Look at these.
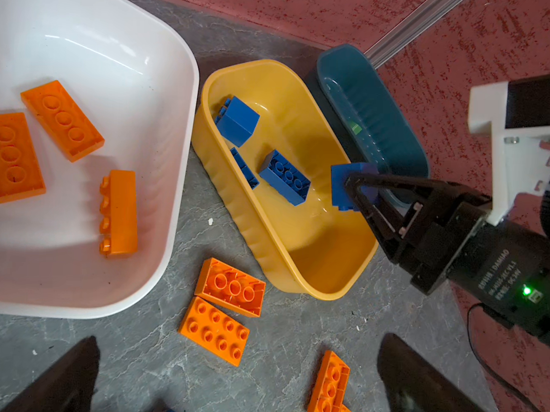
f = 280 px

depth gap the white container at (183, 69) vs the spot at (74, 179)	4.1 cm
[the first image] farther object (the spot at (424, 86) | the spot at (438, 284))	The spot at (424, 86)
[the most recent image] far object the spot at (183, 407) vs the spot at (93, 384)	The spot at (183, 407)
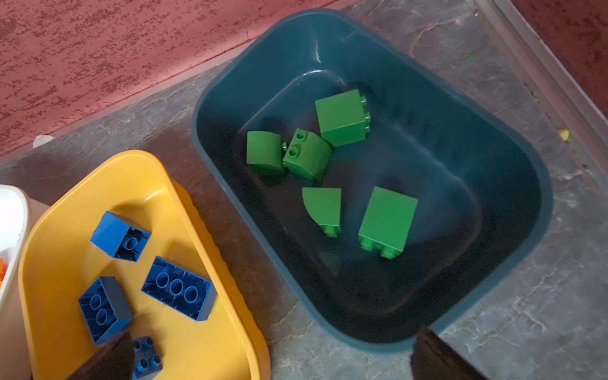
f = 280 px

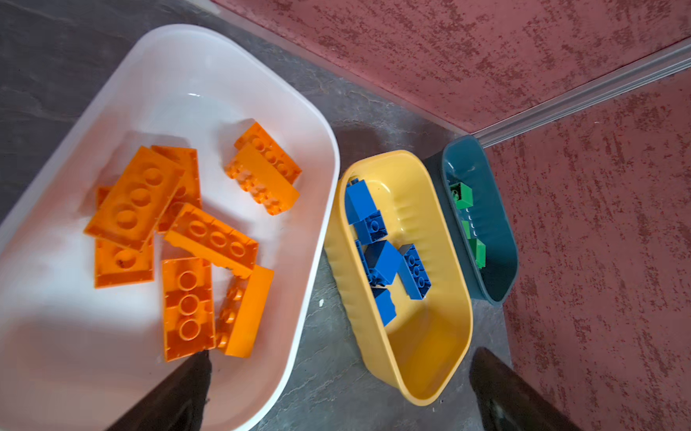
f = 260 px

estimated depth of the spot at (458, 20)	33.7 cm
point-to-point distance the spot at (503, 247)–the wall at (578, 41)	31.7 cm
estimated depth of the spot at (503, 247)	49.7 cm
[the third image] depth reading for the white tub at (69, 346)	16.2 cm
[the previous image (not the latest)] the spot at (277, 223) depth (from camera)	26.2 cm
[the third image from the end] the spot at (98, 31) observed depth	24.4 cm
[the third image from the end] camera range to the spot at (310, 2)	47.6 cm
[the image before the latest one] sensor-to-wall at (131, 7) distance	28.4 cm
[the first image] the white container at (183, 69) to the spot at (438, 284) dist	27.1 cm
